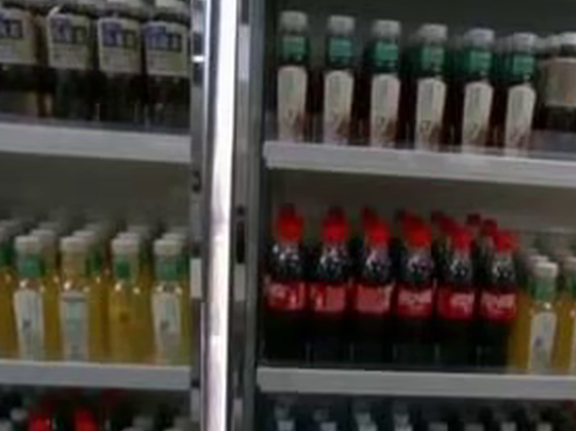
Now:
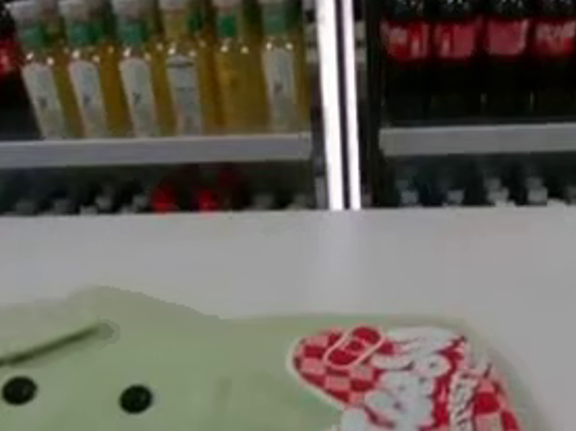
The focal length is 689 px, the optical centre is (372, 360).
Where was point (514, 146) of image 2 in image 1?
[381, 388]
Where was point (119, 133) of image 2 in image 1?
[3, 354]
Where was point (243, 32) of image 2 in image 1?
[136, 275]
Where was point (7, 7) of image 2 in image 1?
out of view
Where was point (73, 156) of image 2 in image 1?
out of view
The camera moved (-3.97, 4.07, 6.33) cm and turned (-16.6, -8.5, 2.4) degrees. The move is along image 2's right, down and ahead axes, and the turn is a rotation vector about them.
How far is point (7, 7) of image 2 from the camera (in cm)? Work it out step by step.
Match in image 1: out of view, so can't triangulate
Depth ≈ 100.0 cm
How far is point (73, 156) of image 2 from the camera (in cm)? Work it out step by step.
Match in image 1: out of view, so can't triangulate
Depth ≈ 106.5 cm
